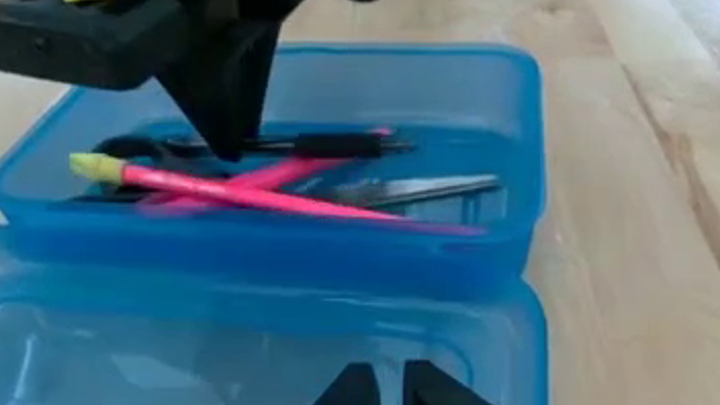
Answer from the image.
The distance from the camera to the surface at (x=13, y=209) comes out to 0.246m.
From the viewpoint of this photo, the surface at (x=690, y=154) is 0.308m away.
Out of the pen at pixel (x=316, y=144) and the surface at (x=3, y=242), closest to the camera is the surface at (x=3, y=242).
